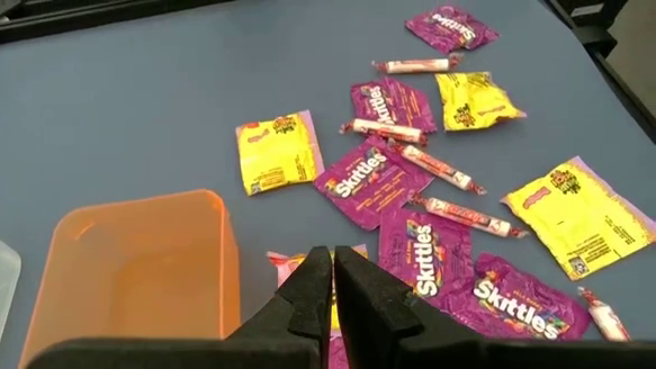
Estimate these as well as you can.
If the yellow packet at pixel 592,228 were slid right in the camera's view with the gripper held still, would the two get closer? no
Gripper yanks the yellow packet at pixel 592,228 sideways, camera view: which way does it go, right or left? left
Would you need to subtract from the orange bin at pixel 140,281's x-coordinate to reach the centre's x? no
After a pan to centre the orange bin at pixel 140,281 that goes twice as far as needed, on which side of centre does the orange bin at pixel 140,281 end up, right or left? right
